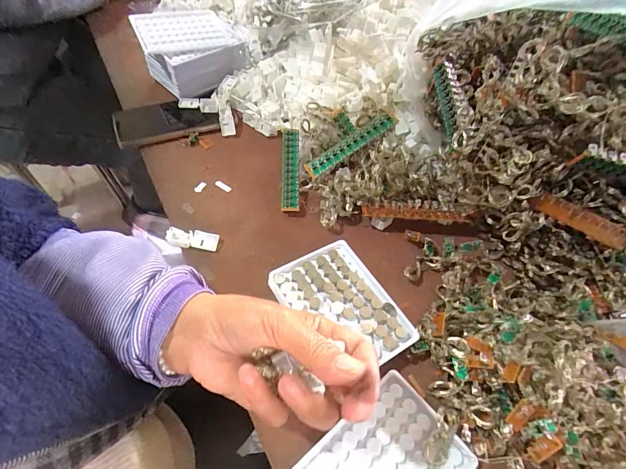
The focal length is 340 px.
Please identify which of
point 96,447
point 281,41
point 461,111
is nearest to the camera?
point 96,447

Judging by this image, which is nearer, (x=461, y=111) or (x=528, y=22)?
(x=461, y=111)

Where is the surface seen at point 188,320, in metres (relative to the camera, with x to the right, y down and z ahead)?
(-0.088, 0.061, 0.240)

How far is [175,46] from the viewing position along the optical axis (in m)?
0.51

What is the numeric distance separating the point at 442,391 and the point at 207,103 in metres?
0.48

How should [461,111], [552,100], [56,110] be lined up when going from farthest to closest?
1. [56,110]
2. [461,111]
3. [552,100]

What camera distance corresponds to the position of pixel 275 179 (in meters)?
0.45

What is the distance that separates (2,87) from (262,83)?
1.822 feet

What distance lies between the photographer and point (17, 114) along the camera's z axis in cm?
71.8

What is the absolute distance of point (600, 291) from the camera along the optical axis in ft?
1.17

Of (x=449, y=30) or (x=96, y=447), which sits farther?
(x=449, y=30)

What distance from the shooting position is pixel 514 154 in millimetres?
377

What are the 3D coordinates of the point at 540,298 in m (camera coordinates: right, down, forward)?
(0.238, 0.067, 0.355)

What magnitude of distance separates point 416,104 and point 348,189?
0.610ft

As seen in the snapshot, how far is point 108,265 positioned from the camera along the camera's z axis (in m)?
0.26

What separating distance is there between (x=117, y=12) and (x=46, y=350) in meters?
0.78

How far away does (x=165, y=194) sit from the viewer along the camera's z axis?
0.43 m

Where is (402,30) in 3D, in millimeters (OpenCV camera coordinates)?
(138, -314, 524)

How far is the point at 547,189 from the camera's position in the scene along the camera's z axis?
0.40 meters

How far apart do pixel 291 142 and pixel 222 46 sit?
0.22 meters

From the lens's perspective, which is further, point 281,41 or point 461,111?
point 281,41

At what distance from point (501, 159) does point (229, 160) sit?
1.131ft

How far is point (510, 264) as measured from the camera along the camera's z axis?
15.90 inches
